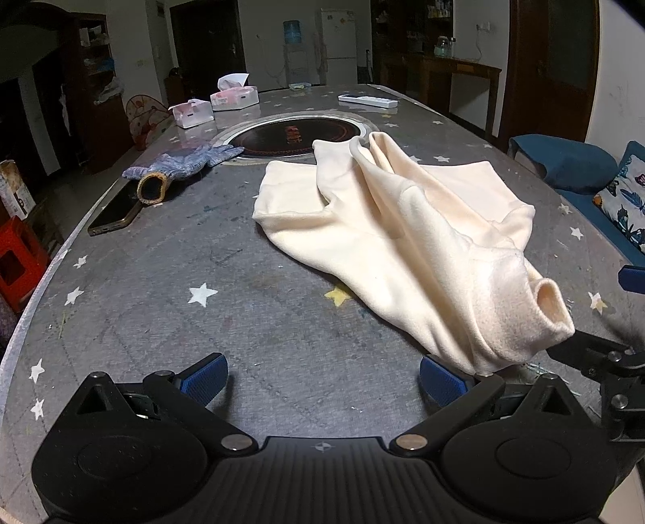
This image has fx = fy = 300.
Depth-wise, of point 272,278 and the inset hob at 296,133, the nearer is point 272,278.
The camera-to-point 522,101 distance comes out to 1.650 metres.
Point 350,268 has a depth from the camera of 0.205 metres.
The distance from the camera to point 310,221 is 0.234 metres.
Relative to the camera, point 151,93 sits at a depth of 2.881 metres.
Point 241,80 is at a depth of 0.684 metres.
